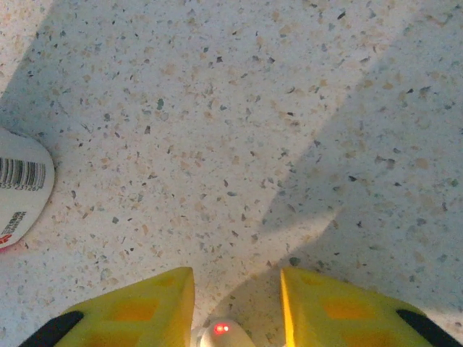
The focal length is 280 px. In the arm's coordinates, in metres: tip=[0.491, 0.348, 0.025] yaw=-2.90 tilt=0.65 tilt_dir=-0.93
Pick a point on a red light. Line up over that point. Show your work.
Red light: at (220, 328)
Spot straight below the gripper: (242, 276)
Gap right in the image ≈ -0.007 m
Gap up in the image ≈ -0.017 m
Image right, in the arm's axes = (cos(yaw), sin(yaw)) = (cos(-2.90), sin(-2.90)) = (-0.971, -0.239)
Image up, in the arm's axes = (-sin(yaw), cos(yaw)) = (0.239, -0.971)
Move = gap right × image right + gap up × image up = -0.007 × (-0.971, -0.239) + (-0.017) × (0.239, -0.971) = (0.003, 0.018) m
New position = tip + move = (0.491, 0.348) + (0.003, 0.018) = (0.494, 0.366) m
Length of the move = √(0.003² + 0.018²) = 0.018 m
Already lined up (within 0.02 m)? 0.018 < 0.02, so yes
